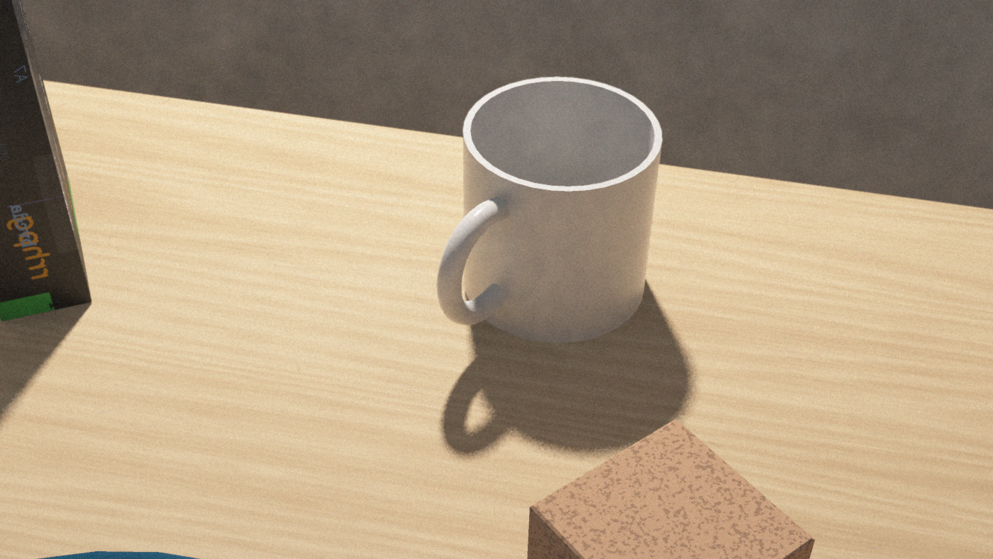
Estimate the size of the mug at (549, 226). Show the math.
Physical size ~ 11.6 cm
Edge pixels: (530, 339), (576, 78)
Size in pixels = sqrt((576 - 530)**2 + (339 - 78)**2) = 265 px
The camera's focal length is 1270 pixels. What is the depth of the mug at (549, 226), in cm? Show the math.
Distance = focal length * physical size / size in pixels = 1270 * 11.6 / 265 = 55.6 cm
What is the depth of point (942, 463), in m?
0.501
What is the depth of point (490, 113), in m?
0.548
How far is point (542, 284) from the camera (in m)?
0.528
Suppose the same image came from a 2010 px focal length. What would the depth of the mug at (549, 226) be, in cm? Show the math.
Distance = focal length * physical size / size in pixels = 2010 * 11.6 / 265 = 88.0 cm
